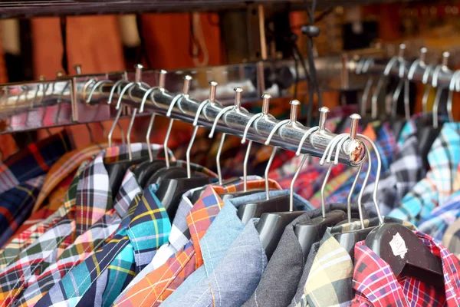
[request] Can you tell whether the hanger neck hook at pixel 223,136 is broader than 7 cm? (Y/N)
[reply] N
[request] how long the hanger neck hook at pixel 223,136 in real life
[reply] approx. 11.2 cm
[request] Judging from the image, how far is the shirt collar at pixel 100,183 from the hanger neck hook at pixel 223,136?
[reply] approx. 17.6 cm
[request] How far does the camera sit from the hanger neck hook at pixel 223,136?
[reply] approx. 108.9 cm
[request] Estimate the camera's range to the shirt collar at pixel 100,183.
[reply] approx. 114.0 cm
